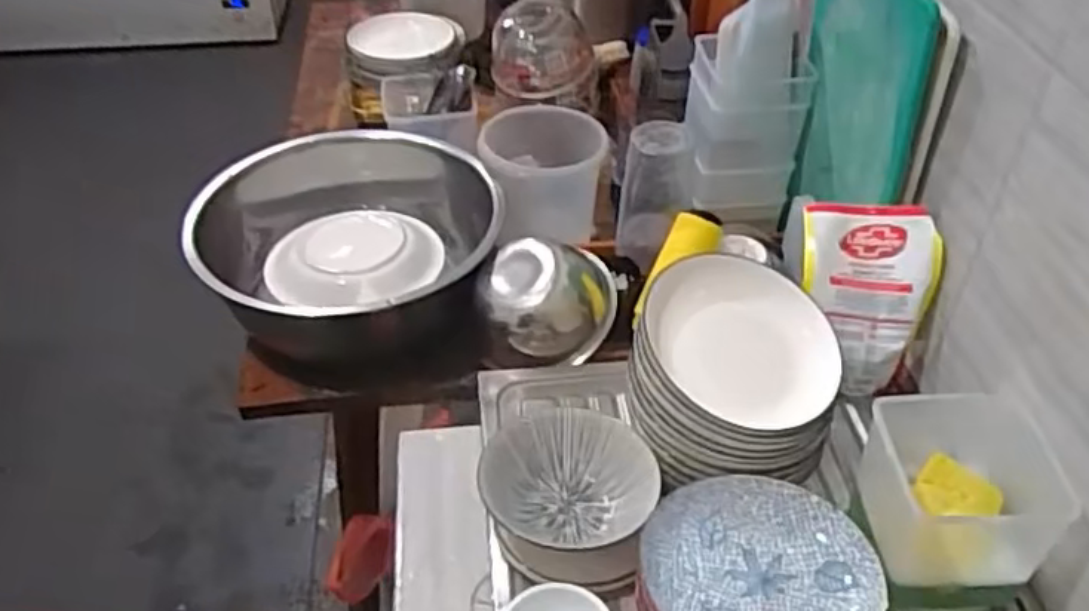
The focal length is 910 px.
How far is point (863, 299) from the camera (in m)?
0.95
